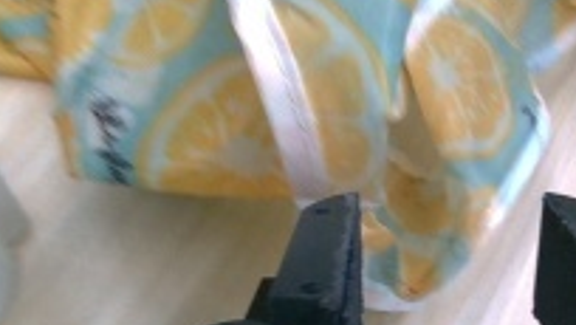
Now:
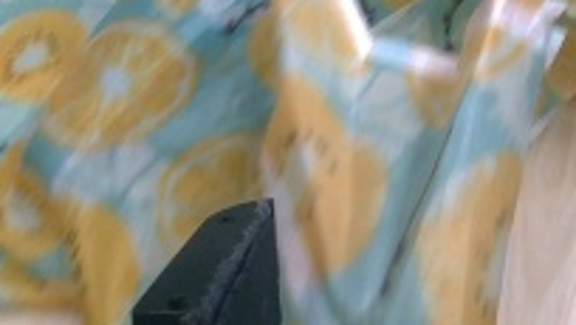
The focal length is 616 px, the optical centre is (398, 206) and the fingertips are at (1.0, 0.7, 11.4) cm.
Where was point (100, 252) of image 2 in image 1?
out of view
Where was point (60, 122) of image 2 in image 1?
out of view
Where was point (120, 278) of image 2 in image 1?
[95, 15]
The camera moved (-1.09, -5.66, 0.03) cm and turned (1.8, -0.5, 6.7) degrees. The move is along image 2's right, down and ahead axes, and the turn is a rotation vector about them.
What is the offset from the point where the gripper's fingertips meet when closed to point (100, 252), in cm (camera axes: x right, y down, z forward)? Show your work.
Match in image 1: out of view, so can't triangulate
Estimated depth ≈ 18.9 cm
Right of the camera = (x - centre x) × depth / focal length = (100 - 398) × 18.9 / 616 = -9.1 cm
Down from the camera = (y - centre y) × depth / focal length = (252 - 206) × 18.9 / 616 = 1.4 cm
From the fingertips = (right, down, depth) - fingertips = (-9.1, 1.4, 18.9) - (1.0, 0.7, 11.4) = (-10.1, 0.7, 7.5) cm
Between the fingers? no
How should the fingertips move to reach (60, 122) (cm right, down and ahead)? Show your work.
Match in image 1: out of view, so can't triangulate
Estimated depth ≈ 20.2 cm
Right of the camera = (x - centre x) × depth / focal length = (60 - 398) × 20.2 / 616 = -11.1 cm
Down from the camera = (y - centre y) × depth / focal length = (122 - 206) × 20.2 / 616 = -2.8 cm
From the fingertips = (right, down, depth) - fingertips = (-11.1, -2.8, 20.2) - (1.0, 0.7, 11.4) = (-12.1, -3.5, 8.8) cm
Between the fingers? no
